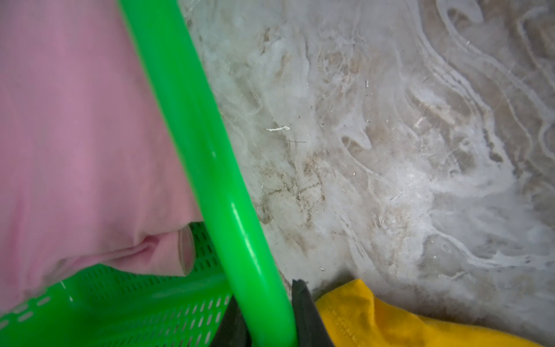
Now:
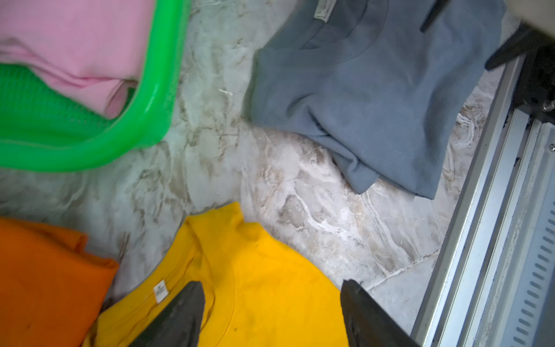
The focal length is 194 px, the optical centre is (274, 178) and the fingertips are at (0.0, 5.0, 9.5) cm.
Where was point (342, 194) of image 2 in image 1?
[522, 203]
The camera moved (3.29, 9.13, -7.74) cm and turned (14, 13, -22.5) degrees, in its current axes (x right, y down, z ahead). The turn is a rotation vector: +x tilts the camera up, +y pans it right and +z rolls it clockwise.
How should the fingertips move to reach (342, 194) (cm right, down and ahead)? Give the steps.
Same point in image 1: (522, 203)
Lens distortion: small
Without the rotation = (522, 203) rotated by (-14, -13, 22.5) degrees = (419, 319)
Disparity in y = 319 - 194 = 125 px
Pixels from centre = 319 - 178 = 141 px
Depth = (focal length * move down - pixels from centre * move ahead) / disparity = (194 * 9.13 - 141 * (-7.74)) / 125 = (1771.22 - (-1091.34)) / 125 = 2862.56 / 125 = 22.9 cm
Right of the camera = (x - centre x) * depth / focal length = (342 - 274) * 22.9 / 194 = 8.0 cm
Down from the camera = (y - centre y) * depth / focal length = (194 - 178) * 22.9 / 194 = 1.9 cm
From the fingertips = (right, down, depth) - fingertips = (8.0, 1.9, 22.9) - (0.0, 5.0, 9.5) = (8.0, -3.1, 13.4) cm
Is that point where the fingertips would close? no
